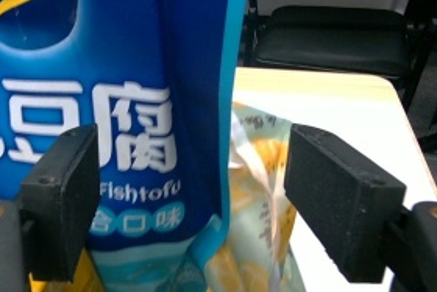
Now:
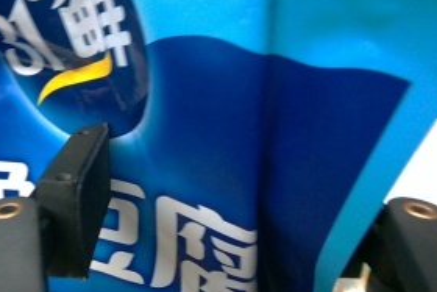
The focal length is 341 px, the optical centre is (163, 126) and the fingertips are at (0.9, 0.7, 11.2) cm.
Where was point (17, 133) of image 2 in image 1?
out of view
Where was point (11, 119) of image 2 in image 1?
out of view
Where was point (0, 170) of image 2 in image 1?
out of view
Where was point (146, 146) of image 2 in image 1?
[81, 45]
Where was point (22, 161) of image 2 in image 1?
out of view
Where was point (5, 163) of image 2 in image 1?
out of view
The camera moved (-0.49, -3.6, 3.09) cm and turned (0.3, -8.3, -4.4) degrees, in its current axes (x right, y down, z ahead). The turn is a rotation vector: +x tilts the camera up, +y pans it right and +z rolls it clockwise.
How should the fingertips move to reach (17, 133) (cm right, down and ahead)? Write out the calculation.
Same point in image 1: out of view, so can't triangulate
Depth by eye ≈ 11.8 cm
Right of the camera = (x − centre x) × depth / focal length = (17 − 163) × 11.8 / 341 = -5.1 cm
Down from the camera = (y − centre y) × depth / focal length = (133 − 126) × 11.8 / 341 = 0.2 cm
Offset = (right, down, depth) − fingertips = (-5.1, 0.2, 11.8) − (0.9, 0.7, 11.2) = (-6.0, -0.5, 0.6) cm
Would closing now pinch that exact spot? no
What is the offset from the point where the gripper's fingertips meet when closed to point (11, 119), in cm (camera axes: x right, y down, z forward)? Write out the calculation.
Same point in image 1: out of view, so can't triangulate
Depth by eye ≈ 11.8 cm
Right of the camera = (x − centre x) × depth / focal length = (11 − 163) × 11.8 / 341 = -5.3 cm
Down from the camera = (y − centre y) × depth / focal length = (119 − 126) × 11.8 / 341 = -0.2 cm
Offset = (right, down, depth) − fingertips = (-5.3, -0.2, 11.8) − (0.9, 0.7, 11.2) = (-6.2, -0.9, 0.6) cm
Would closing now pinch that exact spot? no
